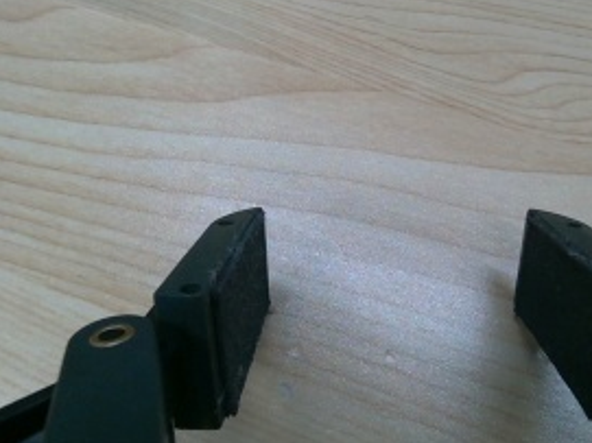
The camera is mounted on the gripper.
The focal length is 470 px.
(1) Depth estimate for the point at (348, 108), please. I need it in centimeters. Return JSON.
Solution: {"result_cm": 13.4}
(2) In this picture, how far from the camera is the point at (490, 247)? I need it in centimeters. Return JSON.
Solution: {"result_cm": 10.8}
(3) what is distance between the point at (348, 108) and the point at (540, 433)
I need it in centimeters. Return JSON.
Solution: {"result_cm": 9.4}
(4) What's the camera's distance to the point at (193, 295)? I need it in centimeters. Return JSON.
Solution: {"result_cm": 6.6}
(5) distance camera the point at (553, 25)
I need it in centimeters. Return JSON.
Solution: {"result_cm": 14.4}
